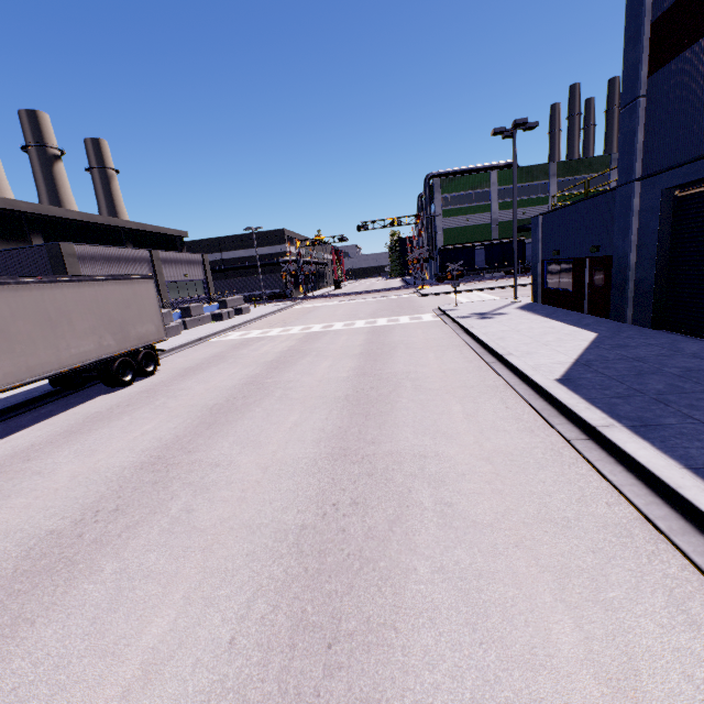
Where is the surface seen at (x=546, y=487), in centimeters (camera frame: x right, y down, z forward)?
(268, 188, 487)

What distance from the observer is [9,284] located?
920 cm

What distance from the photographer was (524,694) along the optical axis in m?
2.61

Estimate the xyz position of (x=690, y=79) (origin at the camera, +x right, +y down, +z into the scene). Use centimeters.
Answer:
(935, -752, 973)

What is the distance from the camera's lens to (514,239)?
21.5 meters

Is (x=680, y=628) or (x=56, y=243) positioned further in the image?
(x=56, y=243)

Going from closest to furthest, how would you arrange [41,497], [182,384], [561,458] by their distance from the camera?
[561,458]
[41,497]
[182,384]

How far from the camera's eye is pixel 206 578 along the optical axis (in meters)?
3.99

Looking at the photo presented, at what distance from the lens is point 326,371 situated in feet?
39.7

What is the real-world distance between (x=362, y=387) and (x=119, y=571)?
6698 mm

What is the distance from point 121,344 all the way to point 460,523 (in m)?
13.1

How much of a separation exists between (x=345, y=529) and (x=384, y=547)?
0.58 m

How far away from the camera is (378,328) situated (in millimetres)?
19781

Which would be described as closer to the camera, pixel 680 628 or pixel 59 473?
pixel 680 628

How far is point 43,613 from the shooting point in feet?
12.4

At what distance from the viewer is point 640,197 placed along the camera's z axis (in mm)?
11969

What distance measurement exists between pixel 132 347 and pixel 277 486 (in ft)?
35.3

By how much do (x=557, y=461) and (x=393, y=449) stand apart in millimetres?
2597

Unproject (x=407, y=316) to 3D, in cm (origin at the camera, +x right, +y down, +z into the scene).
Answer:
(368, -237, 2334)

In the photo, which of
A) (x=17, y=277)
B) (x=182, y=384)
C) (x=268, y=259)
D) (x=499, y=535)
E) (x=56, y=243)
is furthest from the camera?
(x=268, y=259)

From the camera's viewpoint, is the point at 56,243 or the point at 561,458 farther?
the point at 56,243

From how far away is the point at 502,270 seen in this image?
160 feet

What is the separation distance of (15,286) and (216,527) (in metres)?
9.37
